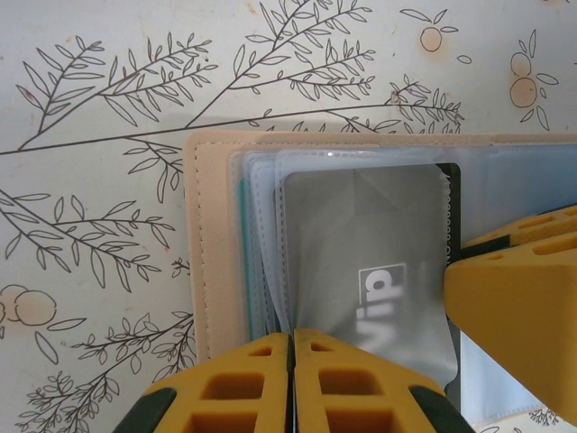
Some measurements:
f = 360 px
Is the gap between the camera and the surface at (210, 376) smaller than 0.04 m? Reply YES or NO.
=> NO
Would the surface at (389, 34) be farther from the viewpoint than the surface at (27, 328)? Reply YES or NO.
=> YES
Need depth of the surface at (267, 312) from the camera. Tell me briefly.
=> Estimated at 0.10 m.
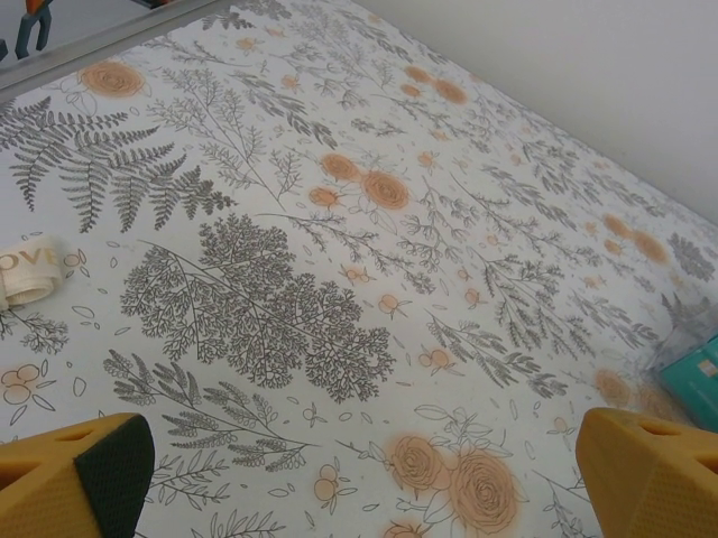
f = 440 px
Is the gap between the camera and the surface at (635, 200) smaller than 0.28 m? Reply YES or NO.
=> NO
Would the surface at (506, 277) be farther from the viewpoint than the surface at (203, 433)? Reply YES or NO.
=> YES
Need depth of the surface at (135, 62) from the camera. Tell me briefly.
=> Estimated at 0.34 m.
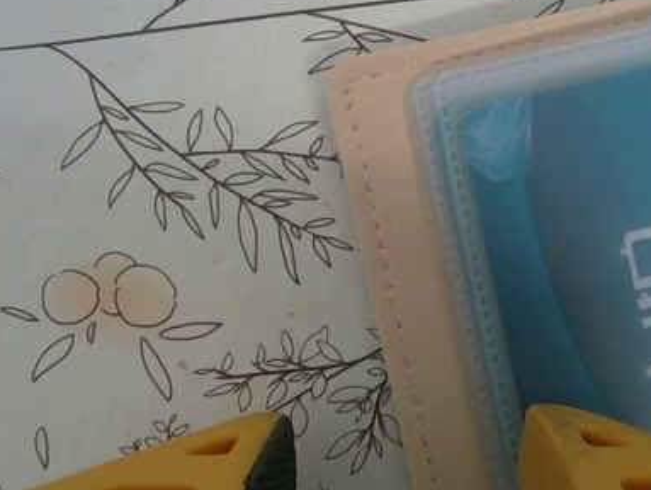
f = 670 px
Is the gap between the camera and the surface at (330, 320) smaller than 0.079 m? Reply YES or NO.
=> NO
Need depth of the surface at (26, 172) from the camera. Tell me briefly.
=> Estimated at 0.10 m.
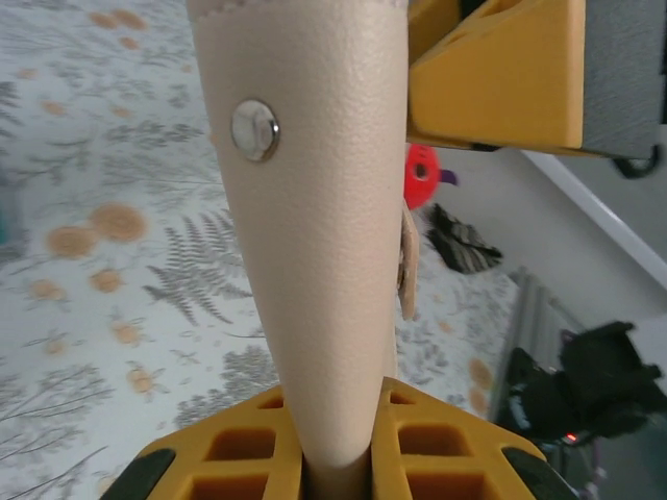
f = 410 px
Is the gap between the camera and the surface at (630, 324) smaller than 0.5 m? Reply YES or NO.
=> YES
Need depth of the surface at (105, 448) from the camera. Tell me briefly.
=> Estimated at 0.23 m.
